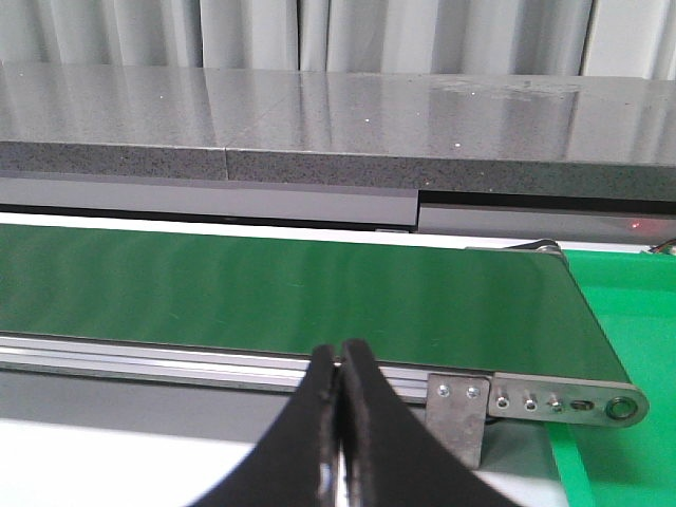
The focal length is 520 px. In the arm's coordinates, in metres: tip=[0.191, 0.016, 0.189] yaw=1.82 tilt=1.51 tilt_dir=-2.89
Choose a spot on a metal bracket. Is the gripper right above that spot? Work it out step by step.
Metal bracket: pixel (456, 396)
Where the gripper would land: below the picture
Offset right in the picture ≈ 0.068 m
Offset up in the picture ≈ 0.142 m
Picture right, in the arm's axes = (cos(yaw), sin(yaw)) = (cos(1.82), sin(1.82)) = (-0.247, 0.969)
Picture up, in the arm's axes = (-sin(yaw), cos(yaw)) = (-0.969, -0.247)
Move = offset right · picture right + offset up · picture up = 0.068 · (-0.247, 0.969) + 0.142 · (-0.969, -0.247) = (-0.154, 0.031) m
New position = tip + move = (0.191, 0.016) + (-0.154, 0.031) = (0.037, 0.047) m
Distance to move = √((-0.154)² + 0.031²) = 0.157 m
Lined up (within 0.02 m)? 0.157 ≥ 0.02, so no
